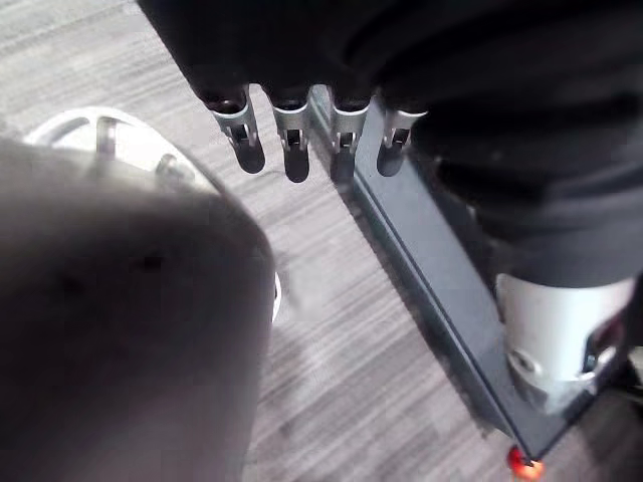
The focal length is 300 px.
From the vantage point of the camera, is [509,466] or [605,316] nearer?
[605,316]

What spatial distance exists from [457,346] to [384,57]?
52.3cm

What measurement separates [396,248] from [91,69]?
636mm

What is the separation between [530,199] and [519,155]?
11 mm

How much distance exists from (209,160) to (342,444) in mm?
593

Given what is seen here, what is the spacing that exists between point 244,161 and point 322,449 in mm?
578

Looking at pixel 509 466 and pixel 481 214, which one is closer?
pixel 481 214

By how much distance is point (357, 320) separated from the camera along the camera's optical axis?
1.972 feet

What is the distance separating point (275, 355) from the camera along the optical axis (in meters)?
0.566

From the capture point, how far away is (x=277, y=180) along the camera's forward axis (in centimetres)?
61.0

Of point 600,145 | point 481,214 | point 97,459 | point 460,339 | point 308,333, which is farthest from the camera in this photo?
point 308,333

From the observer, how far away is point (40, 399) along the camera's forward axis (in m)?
0.104

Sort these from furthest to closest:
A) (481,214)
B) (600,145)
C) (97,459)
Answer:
(97,459), (481,214), (600,145)

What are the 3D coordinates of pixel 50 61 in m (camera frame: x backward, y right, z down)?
(-0.534, -0.499, -0.335)

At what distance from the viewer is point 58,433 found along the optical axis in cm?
10.2

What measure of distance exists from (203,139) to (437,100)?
2.025 feet

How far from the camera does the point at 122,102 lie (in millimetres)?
562

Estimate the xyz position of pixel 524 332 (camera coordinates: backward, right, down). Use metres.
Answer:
(-0.110, 0.070, 0.030)

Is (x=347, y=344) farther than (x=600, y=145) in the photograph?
Yes

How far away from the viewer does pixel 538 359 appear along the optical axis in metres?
0.116

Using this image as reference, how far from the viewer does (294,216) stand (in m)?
0.608

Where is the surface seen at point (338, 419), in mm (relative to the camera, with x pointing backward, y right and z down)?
(-570, 14, 317)

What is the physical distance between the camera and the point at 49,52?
0.535 meters
